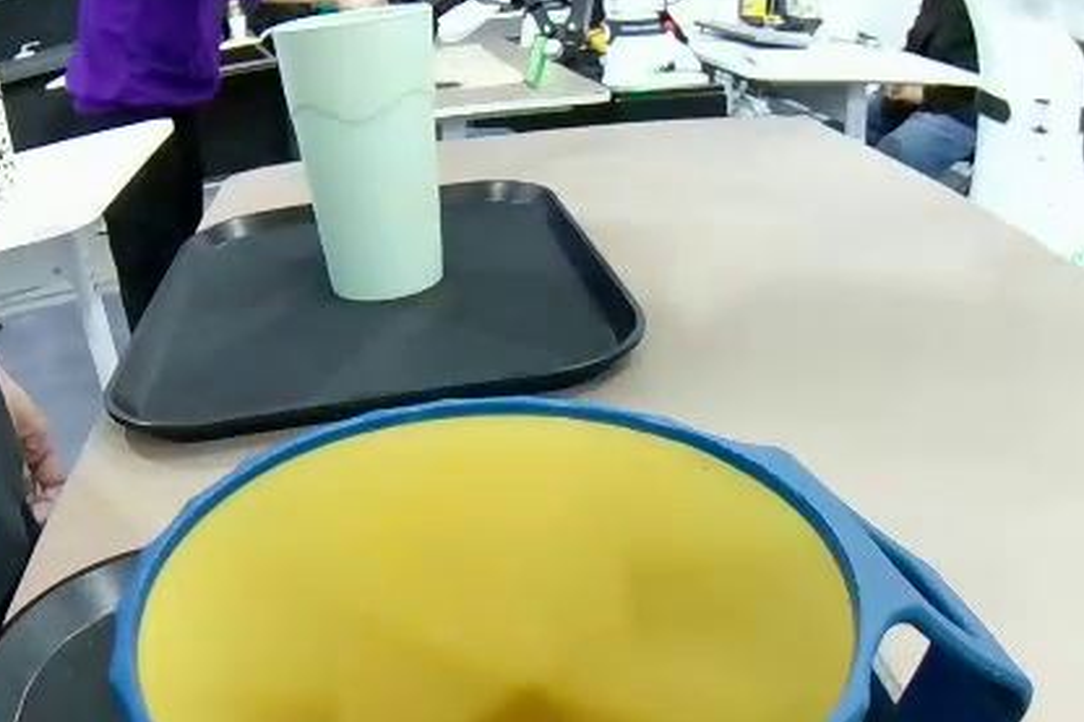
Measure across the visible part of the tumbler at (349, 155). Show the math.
Physical size ≈ 7.3 cm
Edges: (302, 162), (437, 145)
Size in pixels = sqrt((437 - 302)^2 + (162 - 145)^2) = 136 px
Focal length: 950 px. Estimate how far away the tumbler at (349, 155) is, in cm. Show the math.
Distance from the camera = focal length * physical size / size in pixels = 950 * 7.3 / 136 = 51.0 cm
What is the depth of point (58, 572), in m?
0.32
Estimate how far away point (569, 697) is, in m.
0.14
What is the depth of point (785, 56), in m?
1.85
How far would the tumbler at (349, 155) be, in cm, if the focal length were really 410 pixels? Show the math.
Distance from the camera = focal length * physical size / size in pixels = 410 * 7.3 / 136 = 22.0 cm
